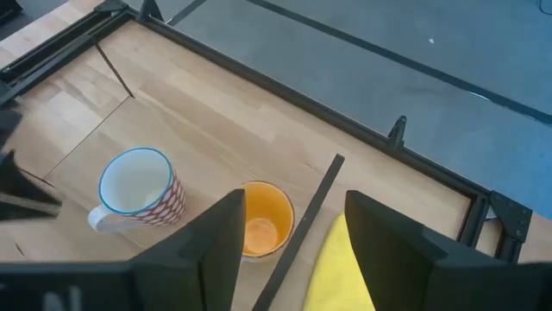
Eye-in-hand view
Q1. Distance the end effector must still advance to draw level with the orange-inside mug located at (269, 207)? [m]
A1. 0.224 m

Q2. Lateral shift needed to align the end effector with the orange-inside mug located at (269, 207)? [m]
A2. Left 0.019 m

Q3. Looking through the gripper camera, what's the vertical distance between the gripper's aim line and the orange-inside mug located at (269, 207)? [m]
A3. Down 0.136 m

